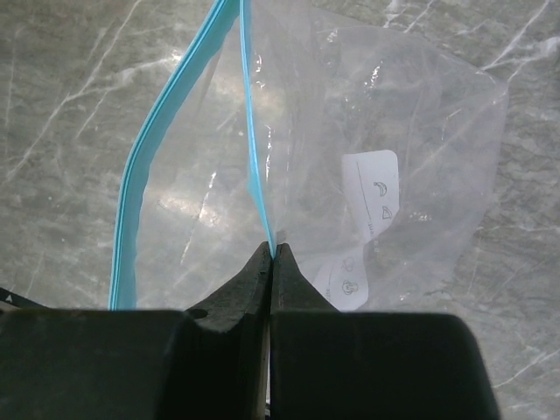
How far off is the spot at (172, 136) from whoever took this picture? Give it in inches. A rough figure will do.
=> It's about 13 inches away.
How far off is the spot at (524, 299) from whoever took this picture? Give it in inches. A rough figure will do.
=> It's about 13 inches away.
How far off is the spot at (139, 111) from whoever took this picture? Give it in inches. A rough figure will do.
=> It's about 13 inches away.
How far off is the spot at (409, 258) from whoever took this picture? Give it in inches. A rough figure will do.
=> It's about 13 inches away.
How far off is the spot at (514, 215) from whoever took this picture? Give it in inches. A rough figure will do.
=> It's about 13 inches away.
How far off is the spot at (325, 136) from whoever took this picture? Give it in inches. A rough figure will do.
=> It's about 13 inches away.
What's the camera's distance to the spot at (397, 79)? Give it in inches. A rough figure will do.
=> Estimated at 12 inches.
